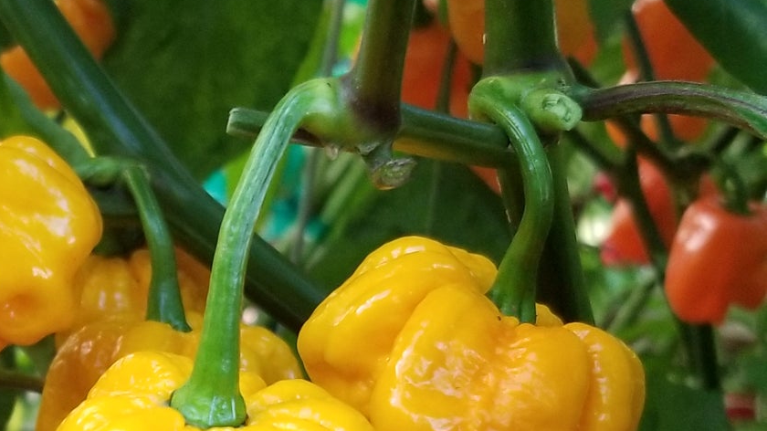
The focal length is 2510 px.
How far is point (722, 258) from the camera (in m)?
0.589
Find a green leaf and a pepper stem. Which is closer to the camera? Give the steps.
Green leaf: pixel (206, 7), depth ~ 50.2 cm
Pepper stem: pixel (230, 268), depth ~ 32.4 cm
Comparison: 32.4 < 50.2
Closer: pepper stem
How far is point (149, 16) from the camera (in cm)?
50.8
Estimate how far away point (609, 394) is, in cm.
36.0
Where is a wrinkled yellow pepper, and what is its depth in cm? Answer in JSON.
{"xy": [474, 390], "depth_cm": 35.0}
